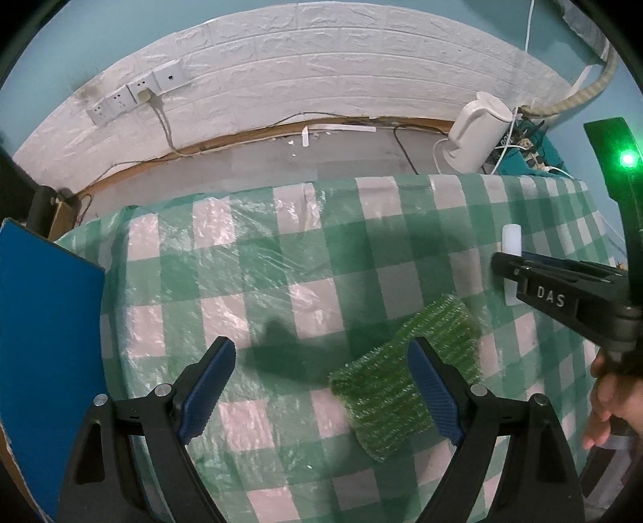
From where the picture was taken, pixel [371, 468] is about 126 mm away.
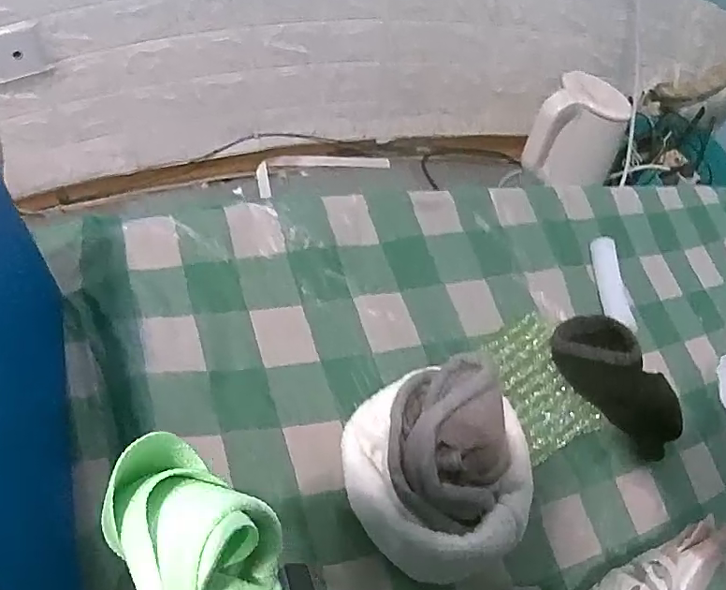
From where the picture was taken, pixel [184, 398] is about 253 mm away.
